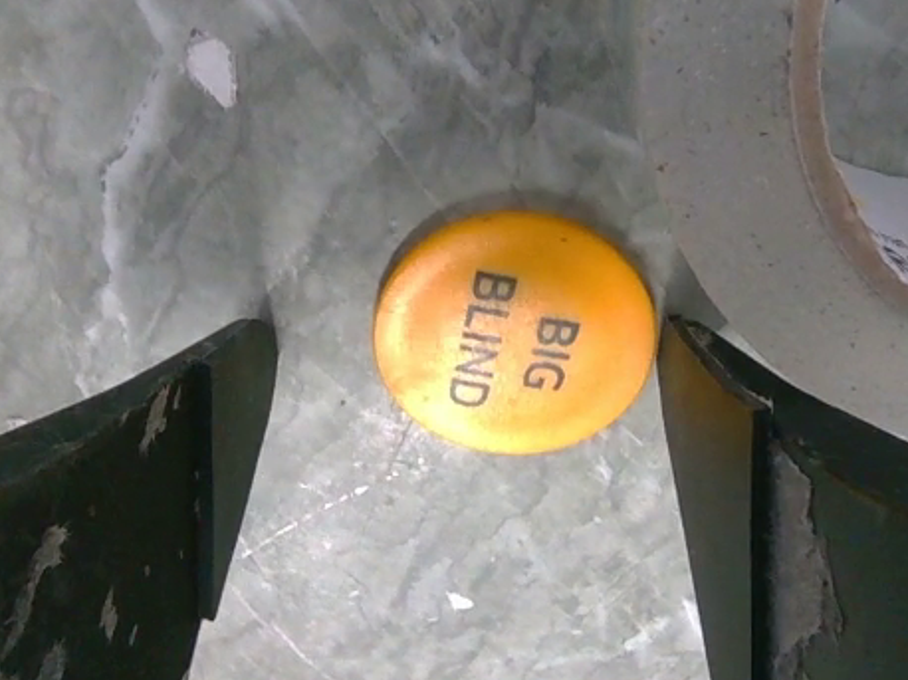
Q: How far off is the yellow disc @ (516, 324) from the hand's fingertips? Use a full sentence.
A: The separation between the fingertips and the yellow disc @ (516, 324) measures 11 mm.
